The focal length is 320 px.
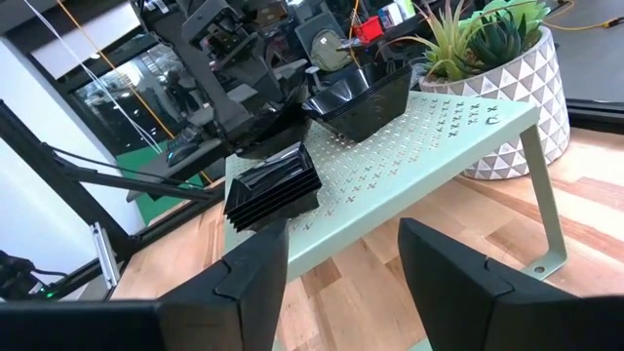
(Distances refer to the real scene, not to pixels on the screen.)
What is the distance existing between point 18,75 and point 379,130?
403.0 cm

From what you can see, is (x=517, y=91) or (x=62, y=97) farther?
(x=62, y=97)

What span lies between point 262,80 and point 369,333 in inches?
11.71

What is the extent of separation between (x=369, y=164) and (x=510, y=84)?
0.173 m

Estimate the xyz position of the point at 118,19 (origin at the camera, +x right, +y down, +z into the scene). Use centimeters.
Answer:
(-201.6, -158.3, 315.8)

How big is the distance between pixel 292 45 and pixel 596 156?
361.0cm

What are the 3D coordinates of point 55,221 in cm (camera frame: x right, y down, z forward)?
(-260.1, 45.5, 309.3)

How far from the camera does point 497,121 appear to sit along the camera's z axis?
0.191 meters

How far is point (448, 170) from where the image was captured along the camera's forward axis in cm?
18.3

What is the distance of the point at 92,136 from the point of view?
349.8 centimetres

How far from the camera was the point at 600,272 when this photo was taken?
0.222 m

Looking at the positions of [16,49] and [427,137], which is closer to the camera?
[427,137]

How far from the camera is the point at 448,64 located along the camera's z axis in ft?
1.031

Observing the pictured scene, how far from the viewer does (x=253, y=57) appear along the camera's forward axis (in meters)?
0.375

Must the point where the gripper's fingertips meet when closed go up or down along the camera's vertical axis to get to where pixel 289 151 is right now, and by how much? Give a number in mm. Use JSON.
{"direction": "up", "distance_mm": 37}

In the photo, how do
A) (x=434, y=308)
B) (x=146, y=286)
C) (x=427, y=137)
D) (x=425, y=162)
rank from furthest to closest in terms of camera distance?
(x=146, y=286) → (x=427, y=137) → (x=425, y=162) → (x=434, y=308)

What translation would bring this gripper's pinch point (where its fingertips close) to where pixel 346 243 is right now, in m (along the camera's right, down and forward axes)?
(0.006, 0.019, 0.069)

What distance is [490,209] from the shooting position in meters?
0.321

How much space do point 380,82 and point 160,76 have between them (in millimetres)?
3796

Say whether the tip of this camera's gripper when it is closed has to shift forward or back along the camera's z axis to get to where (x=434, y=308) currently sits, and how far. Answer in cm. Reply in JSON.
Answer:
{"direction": "back", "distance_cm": 2.8}

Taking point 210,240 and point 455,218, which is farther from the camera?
point 210,240

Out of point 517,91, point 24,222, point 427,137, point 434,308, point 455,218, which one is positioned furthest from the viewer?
point 24,222

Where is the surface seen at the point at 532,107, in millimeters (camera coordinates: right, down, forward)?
(128, -41, 187)

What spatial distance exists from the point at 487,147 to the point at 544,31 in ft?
0.655

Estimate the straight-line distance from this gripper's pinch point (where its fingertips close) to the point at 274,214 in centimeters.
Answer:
9.6

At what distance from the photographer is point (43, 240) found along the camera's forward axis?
2.975m

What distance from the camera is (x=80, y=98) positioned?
11.093 feet
